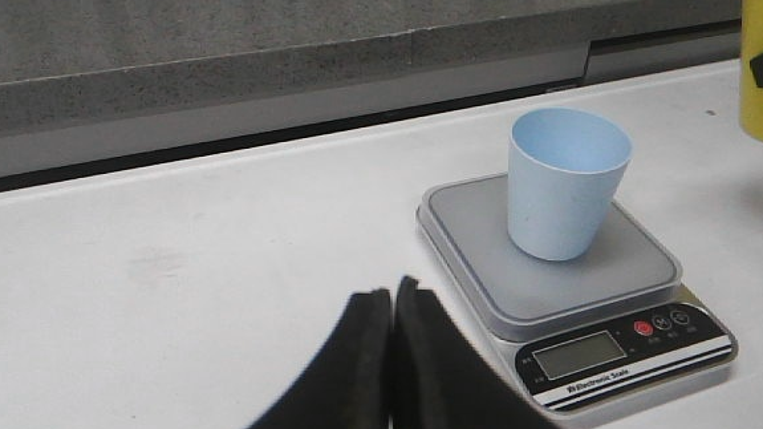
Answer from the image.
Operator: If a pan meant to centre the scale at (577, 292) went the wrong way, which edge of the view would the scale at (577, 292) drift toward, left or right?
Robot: Right
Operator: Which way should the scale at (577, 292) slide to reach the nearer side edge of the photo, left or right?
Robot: Right
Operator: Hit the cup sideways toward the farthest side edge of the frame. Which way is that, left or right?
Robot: Left
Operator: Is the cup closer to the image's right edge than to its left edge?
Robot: Yes
